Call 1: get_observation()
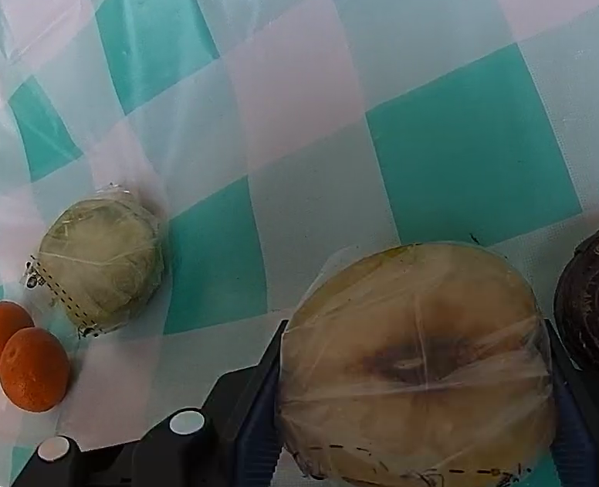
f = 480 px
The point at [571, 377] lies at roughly 8 cm from the camera.
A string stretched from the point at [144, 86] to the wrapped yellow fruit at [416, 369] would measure 18 cm.
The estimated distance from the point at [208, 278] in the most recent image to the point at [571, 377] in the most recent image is 15 cm.
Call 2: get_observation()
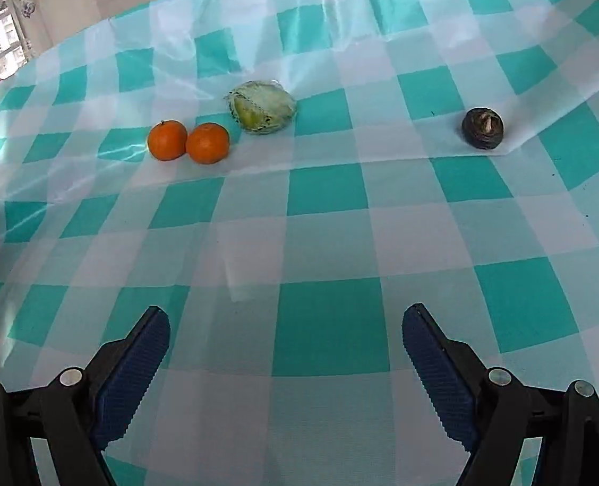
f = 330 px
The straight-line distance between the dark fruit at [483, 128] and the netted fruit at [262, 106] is 20 cm.
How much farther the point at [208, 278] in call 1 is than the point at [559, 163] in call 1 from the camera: 8 cm.
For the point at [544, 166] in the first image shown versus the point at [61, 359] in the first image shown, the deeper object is the point at [61, 359] in the first image shown.
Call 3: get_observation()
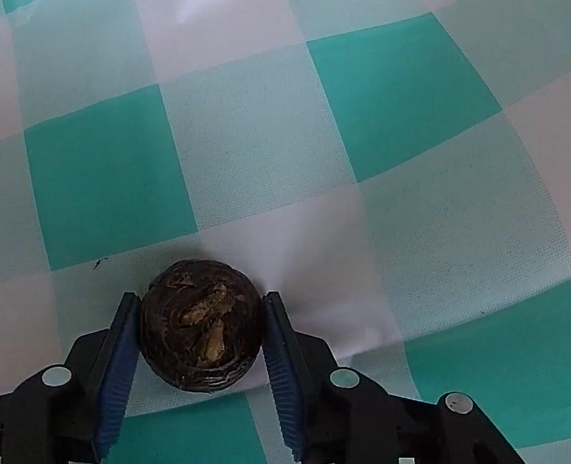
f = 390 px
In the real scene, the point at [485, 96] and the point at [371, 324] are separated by 8 cm, point to point.
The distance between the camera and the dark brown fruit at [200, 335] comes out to 10 cm.
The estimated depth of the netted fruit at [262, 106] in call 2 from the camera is 29 cm.
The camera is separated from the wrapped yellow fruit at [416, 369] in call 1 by 9 cm.
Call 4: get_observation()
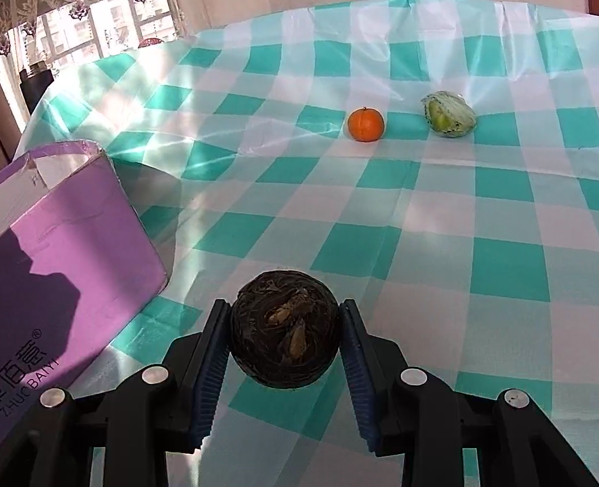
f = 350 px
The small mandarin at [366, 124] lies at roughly 38 cm from the camera.
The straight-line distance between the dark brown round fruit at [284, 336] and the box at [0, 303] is 17 cm.
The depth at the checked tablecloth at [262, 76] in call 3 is 13 cm.
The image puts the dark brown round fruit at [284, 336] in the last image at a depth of 10 cm.
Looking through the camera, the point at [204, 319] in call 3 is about 10 cm away.
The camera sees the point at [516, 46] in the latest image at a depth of 33 cm.
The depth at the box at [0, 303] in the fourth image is 15 cm.
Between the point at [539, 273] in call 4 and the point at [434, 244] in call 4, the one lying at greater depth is the point at [434, 244] in call 4.
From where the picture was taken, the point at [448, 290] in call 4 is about 21 cm away.
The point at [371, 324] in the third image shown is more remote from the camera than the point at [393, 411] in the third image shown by 4 cm.
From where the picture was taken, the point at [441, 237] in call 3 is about 11 cm away.
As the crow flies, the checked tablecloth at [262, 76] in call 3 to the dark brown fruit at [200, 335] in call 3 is 9 cm.
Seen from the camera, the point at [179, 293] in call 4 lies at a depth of 26 cm.
